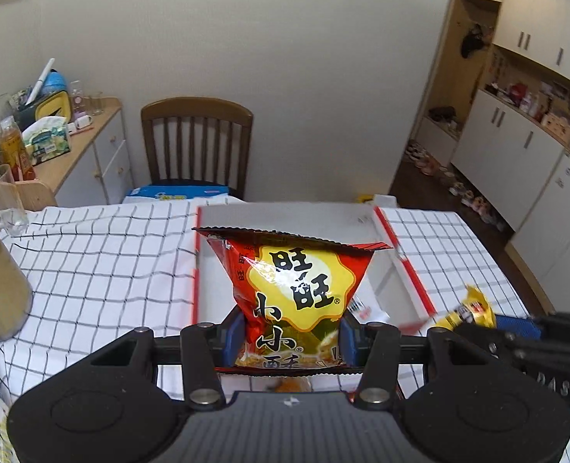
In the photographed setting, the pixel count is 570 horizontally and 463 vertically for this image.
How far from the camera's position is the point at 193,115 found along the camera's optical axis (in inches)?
38.59

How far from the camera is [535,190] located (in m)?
1.459

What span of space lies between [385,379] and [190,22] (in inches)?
43.11

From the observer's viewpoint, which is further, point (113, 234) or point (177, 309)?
point (113, 234)

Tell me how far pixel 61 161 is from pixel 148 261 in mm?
462

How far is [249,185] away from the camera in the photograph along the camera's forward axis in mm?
1294

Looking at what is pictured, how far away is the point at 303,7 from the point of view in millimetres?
798

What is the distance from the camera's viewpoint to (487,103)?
1.791 m

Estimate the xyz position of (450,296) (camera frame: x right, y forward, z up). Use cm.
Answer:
(30.4, 46.1, -11.7)

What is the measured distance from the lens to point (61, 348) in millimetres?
294

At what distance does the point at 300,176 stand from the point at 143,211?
0.897m

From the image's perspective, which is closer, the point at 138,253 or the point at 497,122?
the point at 138,253

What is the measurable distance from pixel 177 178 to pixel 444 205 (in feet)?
6.488

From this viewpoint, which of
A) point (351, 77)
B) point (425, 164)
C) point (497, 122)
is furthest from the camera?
point (425, 164)

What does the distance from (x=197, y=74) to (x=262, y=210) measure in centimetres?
79.2

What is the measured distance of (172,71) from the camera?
0.882 metres

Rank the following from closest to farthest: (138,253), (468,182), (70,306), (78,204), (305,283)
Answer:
1. (305,283)
2. (70,306)
3. (138,253)
4. (78,204)
5. (468,182)

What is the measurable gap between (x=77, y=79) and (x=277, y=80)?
793mm

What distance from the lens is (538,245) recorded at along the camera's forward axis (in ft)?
4.750

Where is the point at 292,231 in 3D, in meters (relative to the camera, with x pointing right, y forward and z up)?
(0.011, 0.448, 0.001)

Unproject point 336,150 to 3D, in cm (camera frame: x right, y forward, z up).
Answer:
(23.1, 125.4, 36.4)

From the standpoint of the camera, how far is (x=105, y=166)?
817 millimetres

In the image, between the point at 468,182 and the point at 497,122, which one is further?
the point at 468,182
